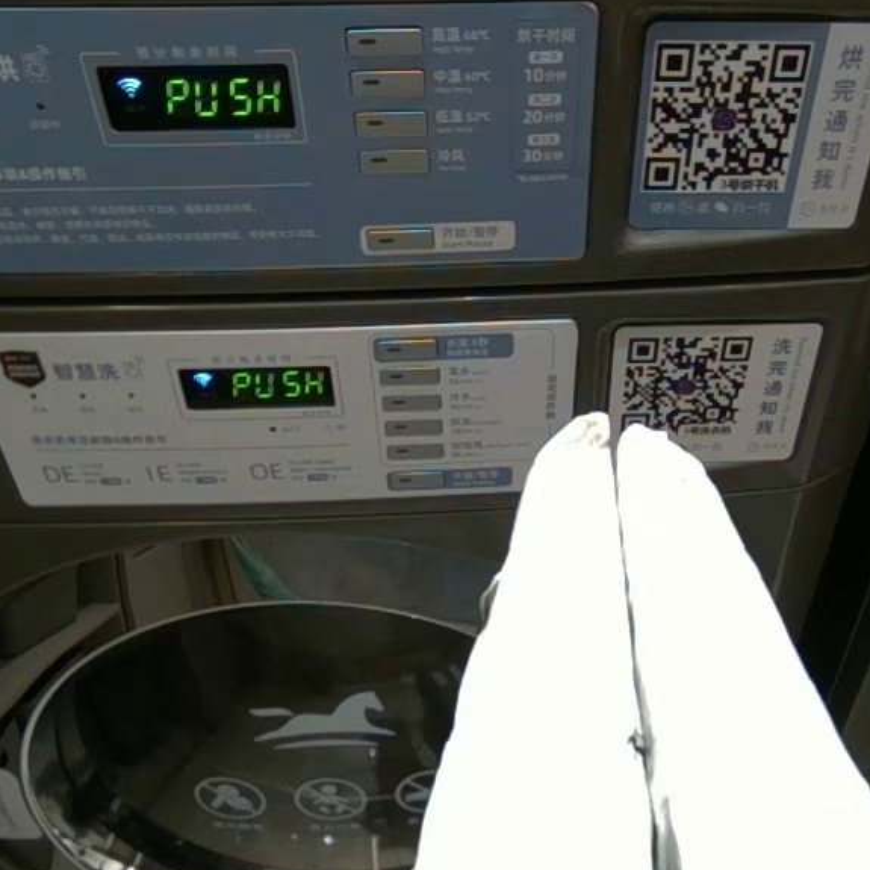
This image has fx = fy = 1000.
Using the QR label as the anchor, say whether the dryer is right or left of it in the image. Answer in JSON.
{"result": "left"}
To land on the dryer, should the QR label move up or down on screen? Answer in JSON.
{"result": "down"}
Is the width of the QR label too great for fingers that open to 3 cm? Answer in JSON.
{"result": true}
